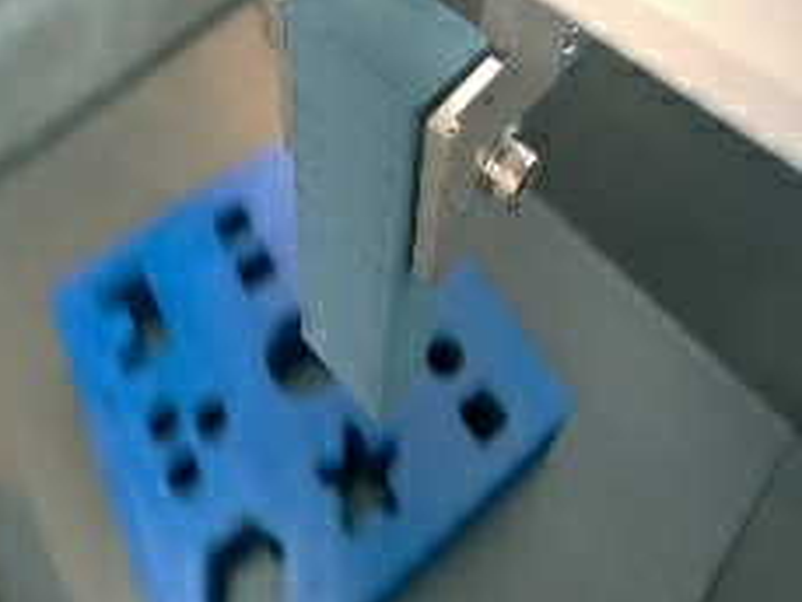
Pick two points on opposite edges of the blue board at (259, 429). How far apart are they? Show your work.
True span: about 23.7 cm
Edges: (101, 257), (400, 581)
Span in the image = sqrt((400 - 101)^2 + (581 - 257)^2) = 441 px
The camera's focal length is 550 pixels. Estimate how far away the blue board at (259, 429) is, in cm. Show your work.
Distance = focal length * true span / span in the image = 550 * 23.7 / 441 = 29.6 cm
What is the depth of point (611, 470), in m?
0.332
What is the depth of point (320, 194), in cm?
14.4
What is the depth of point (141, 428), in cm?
30.1
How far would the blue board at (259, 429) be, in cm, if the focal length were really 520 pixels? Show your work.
Distance = focal length * true span / span in the image = 520 * 23.7 / 441 = 27.9 cm
